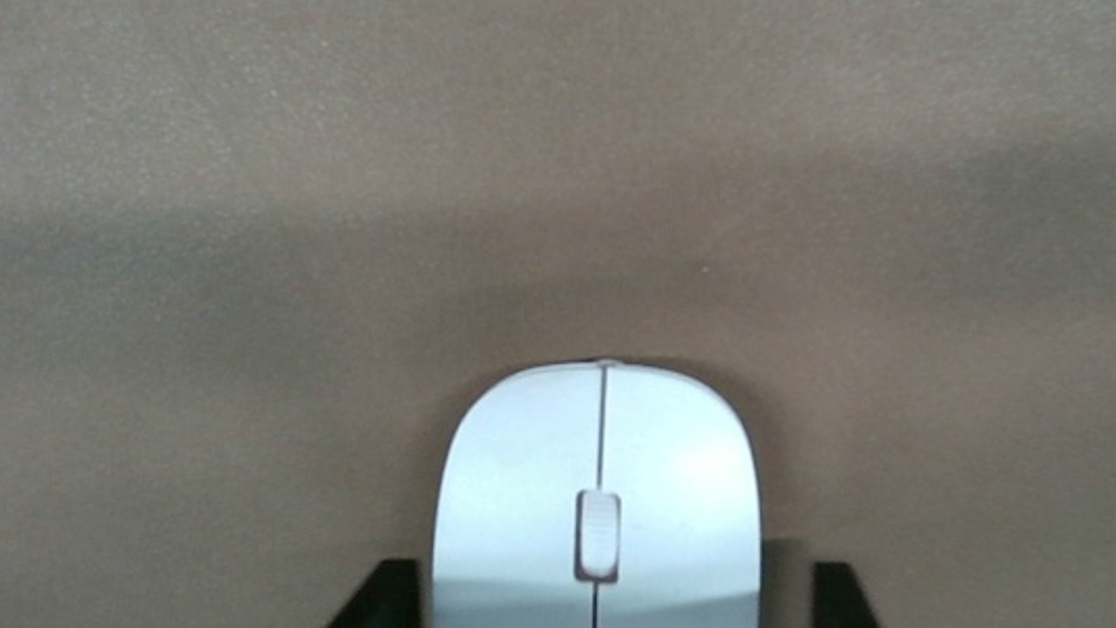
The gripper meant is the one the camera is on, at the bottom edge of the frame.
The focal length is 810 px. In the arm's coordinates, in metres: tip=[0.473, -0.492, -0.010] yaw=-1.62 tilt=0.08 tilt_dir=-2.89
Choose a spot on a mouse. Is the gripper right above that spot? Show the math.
Mouse: pixel (597, 591)
Going straight down, the gripper lands at: (615, 621)
Gap right in the image: about -0.001 m
Gap up in the image: about 0.022 m
Image right, in the arm's axes = (cos(yaw), sin(yaw)) = (cos(-1.62), sin(-1.62)) = (-0.049, -0.999)
Image up, in the arm's axes = (-sin(yaw), cos(yaw)) = (0.999, -0.049)
Move = gap right * image right + gap up * image up = -0.001 * (-0.049, -0.999) + 0.022 * (0.999, -0.049) = (0.022, 0.000) m
Target = tip + move = (0.473, -0.492) + (0.022, 0.000) = (0.495, -0.492) m
Length of the move = sqrt(0.022^2 + 0.000^2) = 0.022 m
Lined up (within 0.02 m)? 0.022 >= 0.02, so no
